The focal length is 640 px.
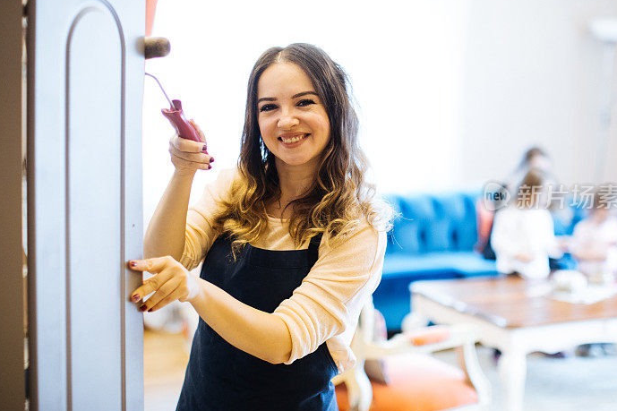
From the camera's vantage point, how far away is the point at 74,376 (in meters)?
0.76

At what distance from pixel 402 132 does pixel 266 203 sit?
392 cm

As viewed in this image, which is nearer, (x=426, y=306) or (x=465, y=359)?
(x=465, y=359)

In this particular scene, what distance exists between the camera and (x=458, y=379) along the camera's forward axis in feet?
7.94

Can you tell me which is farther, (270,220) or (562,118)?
(562,118)

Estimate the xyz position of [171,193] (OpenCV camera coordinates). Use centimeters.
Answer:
(-22, -2, 102)

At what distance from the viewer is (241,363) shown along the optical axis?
1.14 m

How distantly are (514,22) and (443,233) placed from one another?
6.89ft

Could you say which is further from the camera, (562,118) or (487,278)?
(562,118)

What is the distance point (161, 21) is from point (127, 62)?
3.62m

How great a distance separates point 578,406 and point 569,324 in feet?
1.91

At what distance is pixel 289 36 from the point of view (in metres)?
4.64

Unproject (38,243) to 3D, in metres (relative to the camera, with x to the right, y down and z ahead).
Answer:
(-0.29, 0.04, 0.70)

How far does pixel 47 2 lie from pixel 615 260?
142 inches

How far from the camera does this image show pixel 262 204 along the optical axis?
125cm

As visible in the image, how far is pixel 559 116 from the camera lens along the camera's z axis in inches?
223

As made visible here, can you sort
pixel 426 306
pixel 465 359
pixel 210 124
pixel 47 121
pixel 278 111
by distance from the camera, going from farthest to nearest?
1. pixel 210 124
2. pixel 426 306
3. pixel 465 359
4. pixel 278 111
5. pixel 47 121

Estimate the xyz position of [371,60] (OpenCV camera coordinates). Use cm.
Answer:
(48, -111, 489)

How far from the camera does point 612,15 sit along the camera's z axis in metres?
5.74

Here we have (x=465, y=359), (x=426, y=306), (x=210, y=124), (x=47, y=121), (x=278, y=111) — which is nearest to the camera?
(x=47, y=121)

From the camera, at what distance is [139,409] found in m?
0.86

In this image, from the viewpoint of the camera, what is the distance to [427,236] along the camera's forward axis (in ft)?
14.9

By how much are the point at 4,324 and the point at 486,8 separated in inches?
206
